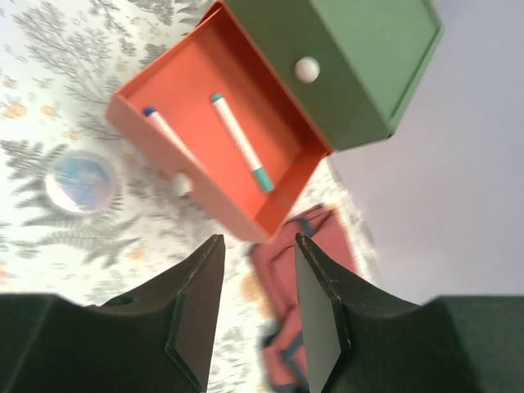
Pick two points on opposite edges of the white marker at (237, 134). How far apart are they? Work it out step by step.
Physical size ~ 12.4 cm
Opposite edges: (214, 94), (270, 191)
Size in pixels = sqrt((270 - 214)**2 + (191 - 94)**2) = 112 px
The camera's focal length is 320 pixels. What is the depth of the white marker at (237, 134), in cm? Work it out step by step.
Depth = focal length * physical size / size in pixels = 320 * 12.4 / 112 = 35.4 cm
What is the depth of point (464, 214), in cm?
46.6
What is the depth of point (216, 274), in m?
0.121
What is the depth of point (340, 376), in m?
0.067
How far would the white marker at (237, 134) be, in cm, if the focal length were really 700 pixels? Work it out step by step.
Depth = focal length * physical size / size in pixels = 700 * 12.4 / 112 = 77.5 cm
